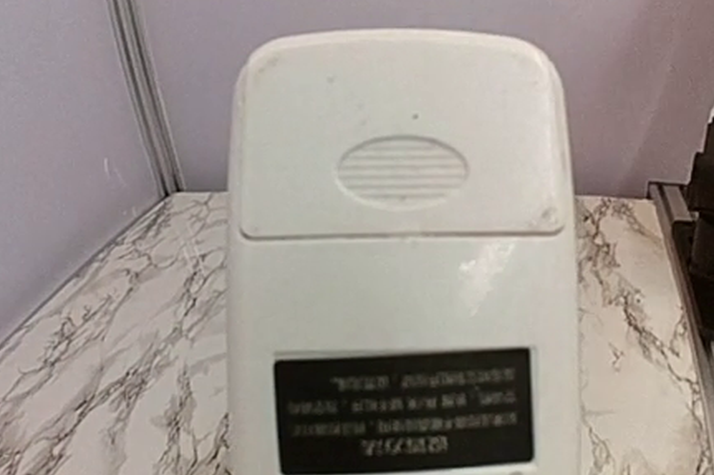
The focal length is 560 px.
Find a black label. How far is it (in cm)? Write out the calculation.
Location: (419, 411)
Opposite edges: (276, 419), (530, 407)
Size in pixels = √((530 − 276)² + (419 − 407)²) = 254 px
True size ≈ 3.7 cm
Distance from the camera = focal length × true size / size in pixels = 560 × 3.7 / 254 = 8.2 cm
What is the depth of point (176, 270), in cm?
61.8
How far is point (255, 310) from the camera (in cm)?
8.0
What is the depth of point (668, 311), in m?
0.462
